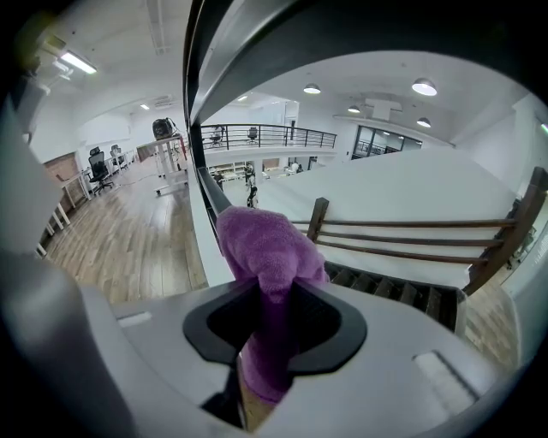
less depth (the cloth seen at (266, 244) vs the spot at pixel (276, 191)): The cloth seen at (266, 244).
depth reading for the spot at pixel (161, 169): 2.35m.
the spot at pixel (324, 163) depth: 7.85m.
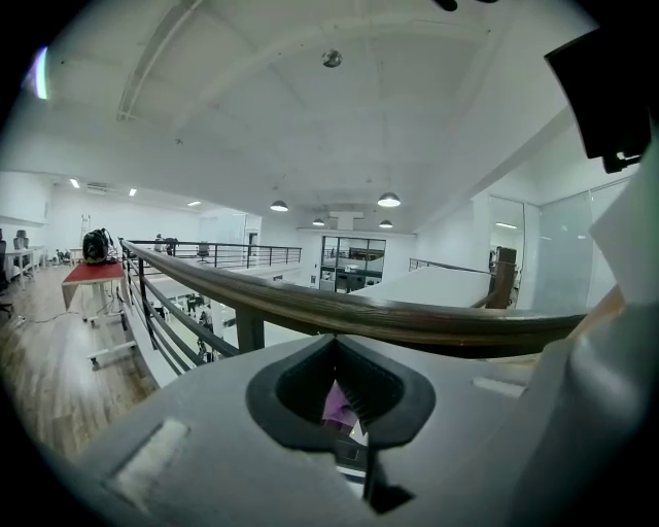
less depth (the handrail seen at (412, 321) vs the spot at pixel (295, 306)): The handrail seen at (412, 321).
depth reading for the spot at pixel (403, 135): 2.55m.
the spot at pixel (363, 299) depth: 0.23m.
